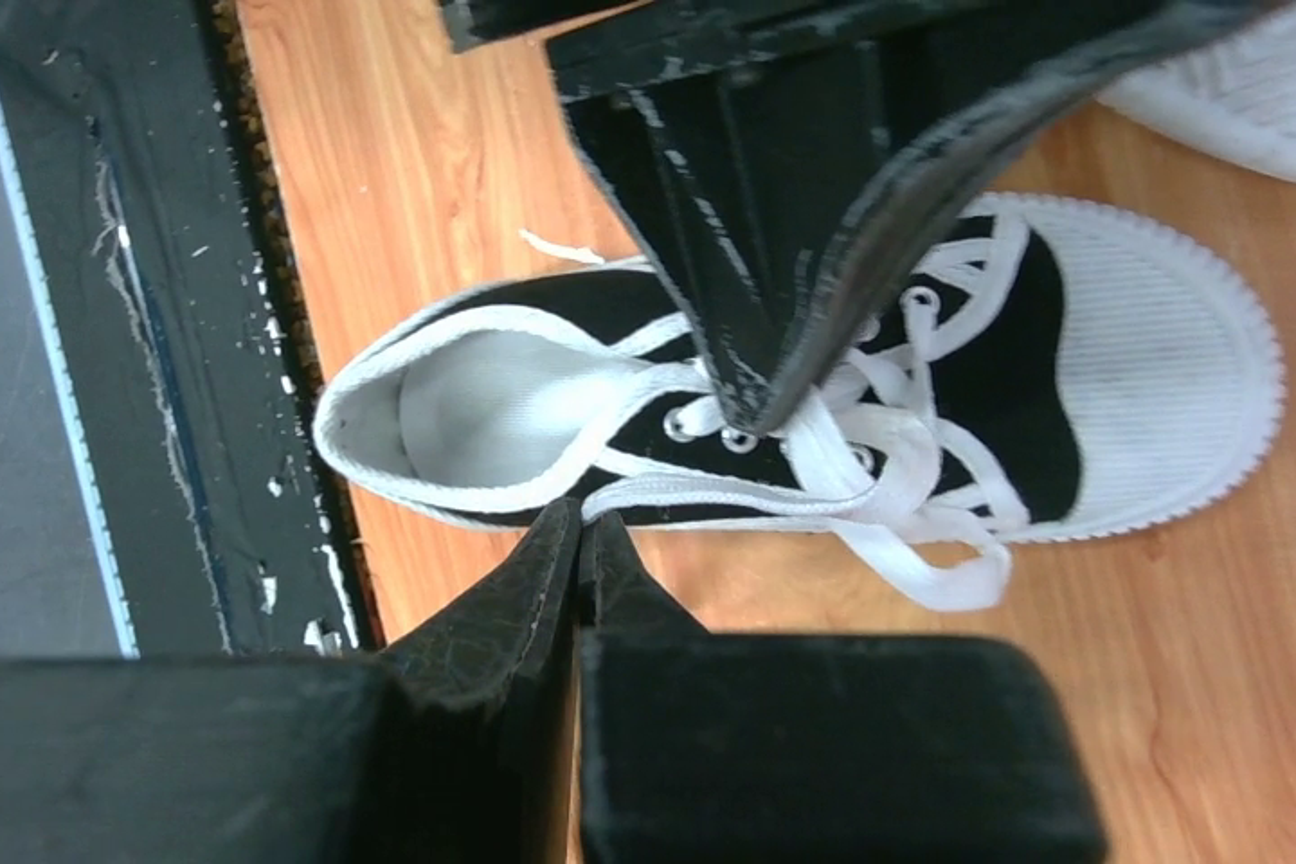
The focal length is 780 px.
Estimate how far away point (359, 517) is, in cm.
30.4
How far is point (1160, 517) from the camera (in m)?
0.18
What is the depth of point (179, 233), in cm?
32.6
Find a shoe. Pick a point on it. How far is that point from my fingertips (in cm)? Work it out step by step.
Where the fingertips would meet: at (584, 521), depth ≈ 14.9 cm
Shoe: at (1044, 405), depth ≈ 18.5 cm
Forward = object depth - fingertip depth = 18.5 - 14.9 = 3.6 cm
Right of the fingertips ≈ 10.9 cm
Down from the fingertips ≈ -2.3 cm
Distance = √(forward² + right² + down²) = √(3.6² + 10.9² + (-2.3)²) = 11.7 cm
